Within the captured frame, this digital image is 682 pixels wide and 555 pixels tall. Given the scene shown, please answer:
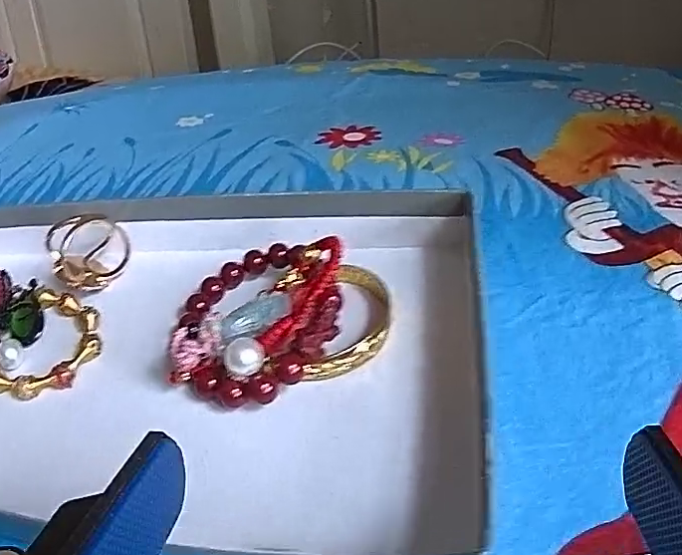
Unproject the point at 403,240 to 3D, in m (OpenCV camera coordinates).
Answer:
(0.029, -0.017, 0.283)

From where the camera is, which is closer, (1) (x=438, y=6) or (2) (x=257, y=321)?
(2) (x=257, y=321)

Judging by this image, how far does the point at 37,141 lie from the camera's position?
0.442 m

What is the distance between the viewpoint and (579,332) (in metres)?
0.239

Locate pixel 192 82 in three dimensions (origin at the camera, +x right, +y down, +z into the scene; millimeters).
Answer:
(-128, -163, 492)

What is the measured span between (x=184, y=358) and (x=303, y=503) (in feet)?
0.221

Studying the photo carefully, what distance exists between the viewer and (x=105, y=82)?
87.0 centimetres

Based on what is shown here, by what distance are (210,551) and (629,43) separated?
764mm

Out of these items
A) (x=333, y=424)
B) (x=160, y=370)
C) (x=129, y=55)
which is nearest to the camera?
(x=333, y=424)

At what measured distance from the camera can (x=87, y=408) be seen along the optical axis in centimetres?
23.4

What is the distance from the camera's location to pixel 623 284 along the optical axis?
25.7 centimetres

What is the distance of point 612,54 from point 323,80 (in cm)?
45.5

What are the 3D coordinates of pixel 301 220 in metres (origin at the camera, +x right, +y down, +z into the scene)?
(-0.019, -0.026, 0.286)

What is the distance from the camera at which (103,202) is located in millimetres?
298

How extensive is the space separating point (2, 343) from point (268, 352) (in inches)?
5.24

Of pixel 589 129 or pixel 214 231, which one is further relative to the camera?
pixel 589 129

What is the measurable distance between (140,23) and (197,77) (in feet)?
1.490

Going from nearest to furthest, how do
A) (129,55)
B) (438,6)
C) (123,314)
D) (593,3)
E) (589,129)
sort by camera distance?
(123,314)
(589,129)
(593,3)
(438,6)
(129,55)

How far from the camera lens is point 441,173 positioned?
34.6 centimetres

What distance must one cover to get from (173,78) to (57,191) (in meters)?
0.172

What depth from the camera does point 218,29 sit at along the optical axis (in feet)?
2.617

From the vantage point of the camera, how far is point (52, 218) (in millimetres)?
307

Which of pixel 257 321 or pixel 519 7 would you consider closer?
pixel 257 321
